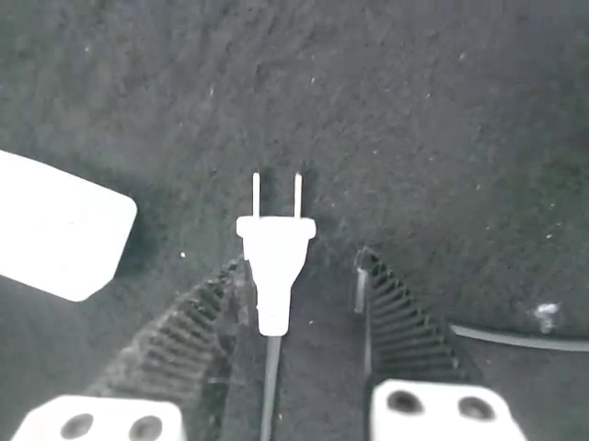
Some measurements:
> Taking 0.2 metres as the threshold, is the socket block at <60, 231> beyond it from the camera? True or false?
false
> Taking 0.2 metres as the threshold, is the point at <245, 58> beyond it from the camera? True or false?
false
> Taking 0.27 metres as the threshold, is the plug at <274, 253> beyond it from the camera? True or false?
false
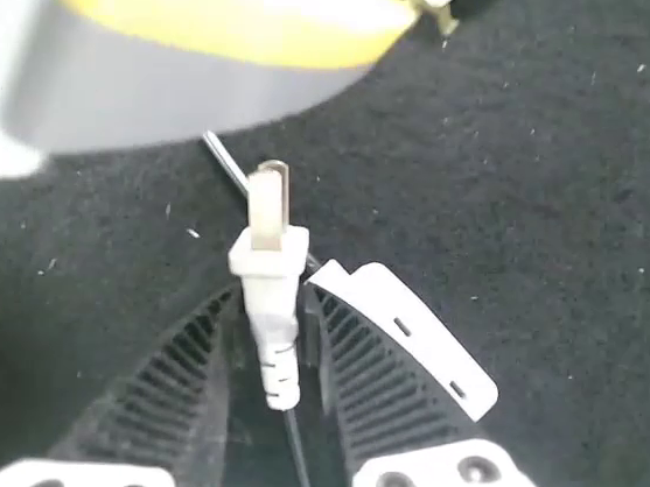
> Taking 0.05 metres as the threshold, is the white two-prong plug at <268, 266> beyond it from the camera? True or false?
true
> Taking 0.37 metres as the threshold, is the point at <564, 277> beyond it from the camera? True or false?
false
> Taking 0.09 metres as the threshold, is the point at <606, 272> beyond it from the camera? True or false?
true
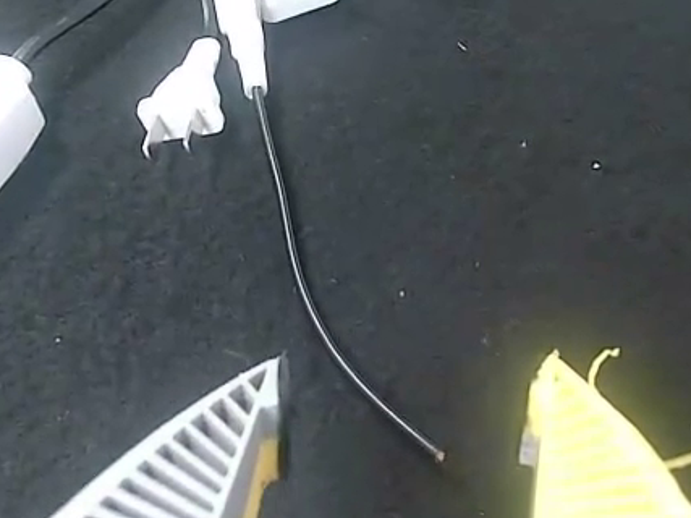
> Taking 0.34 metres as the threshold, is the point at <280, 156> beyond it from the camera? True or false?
false
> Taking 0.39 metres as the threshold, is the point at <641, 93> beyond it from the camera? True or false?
false
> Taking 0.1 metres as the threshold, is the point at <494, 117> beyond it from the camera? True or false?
true
